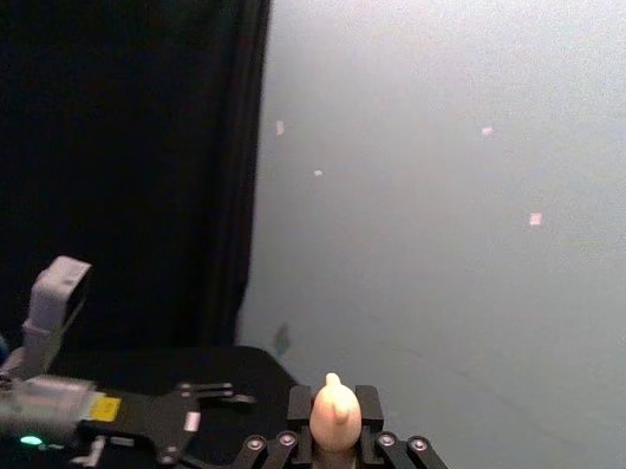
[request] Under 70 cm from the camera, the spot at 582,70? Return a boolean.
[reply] True
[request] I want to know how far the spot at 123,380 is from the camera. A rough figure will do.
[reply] 76 cm.
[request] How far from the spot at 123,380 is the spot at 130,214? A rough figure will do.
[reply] 36 cm.
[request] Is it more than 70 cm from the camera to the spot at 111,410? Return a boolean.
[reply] False
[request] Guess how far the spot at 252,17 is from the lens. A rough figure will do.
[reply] 101 cm.
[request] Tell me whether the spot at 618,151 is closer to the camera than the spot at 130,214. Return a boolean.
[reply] True
